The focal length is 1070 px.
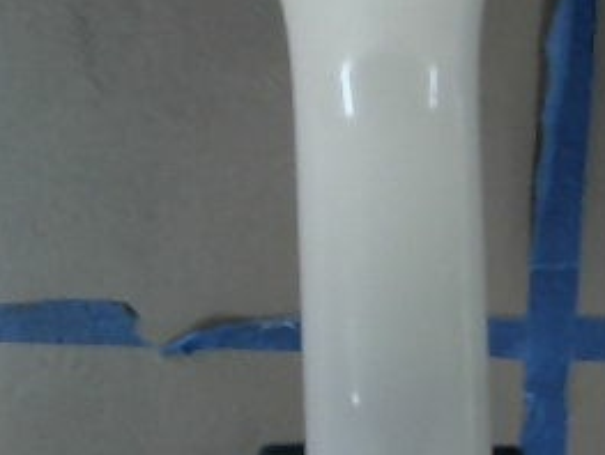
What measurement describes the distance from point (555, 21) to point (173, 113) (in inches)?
2.94

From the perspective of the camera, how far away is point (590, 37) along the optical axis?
0.197 meters

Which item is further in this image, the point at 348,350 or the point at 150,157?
the point at 150,157

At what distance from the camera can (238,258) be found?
21.6 cm

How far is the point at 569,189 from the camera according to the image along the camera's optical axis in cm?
20.7

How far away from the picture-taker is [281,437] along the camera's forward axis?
229 millimetres

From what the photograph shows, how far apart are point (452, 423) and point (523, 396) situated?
0.096m

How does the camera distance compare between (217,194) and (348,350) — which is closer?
(348,350)

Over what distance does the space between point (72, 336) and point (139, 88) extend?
0.180 ft

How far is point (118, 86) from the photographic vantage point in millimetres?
205

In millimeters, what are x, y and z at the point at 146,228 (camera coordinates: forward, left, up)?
(215, 31, 0)

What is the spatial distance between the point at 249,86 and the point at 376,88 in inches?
3.20

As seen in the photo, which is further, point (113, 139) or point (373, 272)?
point (113, 139)

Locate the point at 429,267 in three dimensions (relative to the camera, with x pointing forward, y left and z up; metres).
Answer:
(0.128, -0.015, -0.005)

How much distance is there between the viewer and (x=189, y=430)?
0.229 metres

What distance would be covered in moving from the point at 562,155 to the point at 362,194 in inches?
3.51

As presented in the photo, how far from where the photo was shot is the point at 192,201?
212 mm

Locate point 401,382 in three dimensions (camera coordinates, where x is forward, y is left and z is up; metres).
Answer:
(0.129, -0.012, -0.018)

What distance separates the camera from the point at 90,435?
0.231 meters

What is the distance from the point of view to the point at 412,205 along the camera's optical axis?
0.127 m
